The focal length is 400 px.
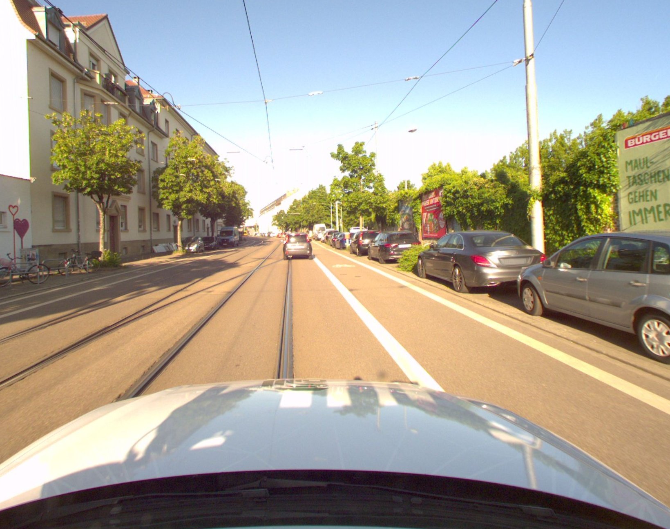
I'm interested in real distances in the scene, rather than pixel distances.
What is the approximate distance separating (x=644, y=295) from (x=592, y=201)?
643 cm

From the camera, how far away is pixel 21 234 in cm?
1619

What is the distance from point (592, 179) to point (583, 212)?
899 mm

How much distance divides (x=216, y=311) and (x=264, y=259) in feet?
48.9

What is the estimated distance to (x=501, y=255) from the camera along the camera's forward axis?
9019 millimetres

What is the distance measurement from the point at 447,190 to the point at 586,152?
9317mm

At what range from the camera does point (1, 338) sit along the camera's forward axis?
5843 millimetres

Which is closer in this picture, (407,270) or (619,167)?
(619,167)

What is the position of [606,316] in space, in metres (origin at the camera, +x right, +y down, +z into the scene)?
(3.54, 0.65, 5.82)

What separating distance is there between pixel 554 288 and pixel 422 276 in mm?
5832

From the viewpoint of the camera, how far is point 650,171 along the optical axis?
926cm

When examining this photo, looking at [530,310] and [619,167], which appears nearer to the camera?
[530,310]

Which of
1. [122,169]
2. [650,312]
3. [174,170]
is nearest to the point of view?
[650,312]

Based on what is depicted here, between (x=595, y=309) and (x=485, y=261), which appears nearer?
(x=595, y=309)

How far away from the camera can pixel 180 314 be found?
298 inches

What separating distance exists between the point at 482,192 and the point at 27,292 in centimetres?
1651

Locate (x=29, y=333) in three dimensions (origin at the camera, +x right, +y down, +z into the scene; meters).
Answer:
(-5.02, 1.13, 6.06)

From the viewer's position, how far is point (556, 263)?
22.4 ft

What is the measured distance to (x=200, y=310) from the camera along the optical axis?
7.87 metres

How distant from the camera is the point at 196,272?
52.1 ft

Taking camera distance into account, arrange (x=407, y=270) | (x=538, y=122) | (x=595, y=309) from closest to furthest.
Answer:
(x=595, y=309), (x=538, y=122), (x=407, y=270)

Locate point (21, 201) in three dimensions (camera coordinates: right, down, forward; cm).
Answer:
(-1415, -274, 1610)

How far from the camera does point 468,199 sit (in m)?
17.3
